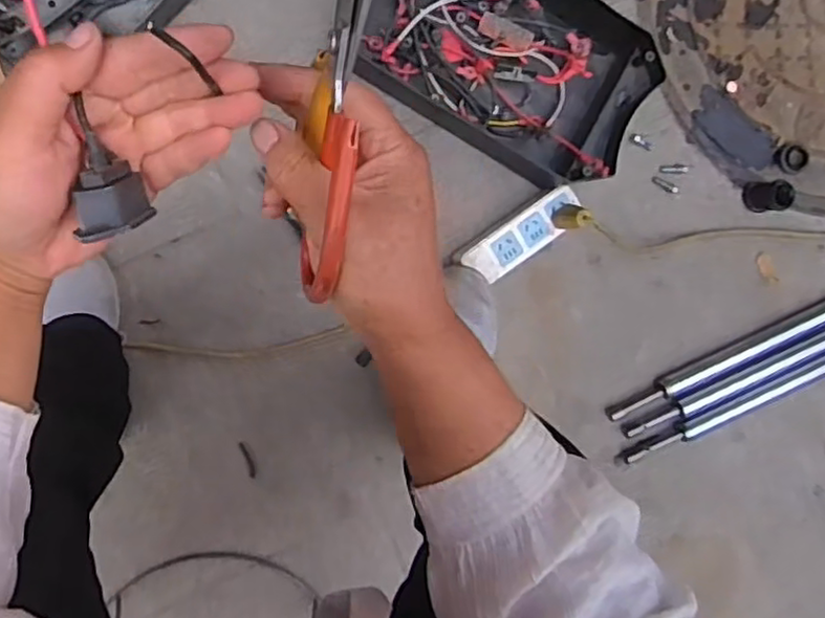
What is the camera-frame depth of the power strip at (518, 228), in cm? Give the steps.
Edges: (474, 270), (577, 197)
True size across the view ≈ 15.8 cm
Size in the image = √((577 − 474)² + (270 − 197)²) = 126 px
Focal length ≈ 690 px
Distance = focal length × true size / size in the image = 690 × 15.8 / 126 = 86.5 cm
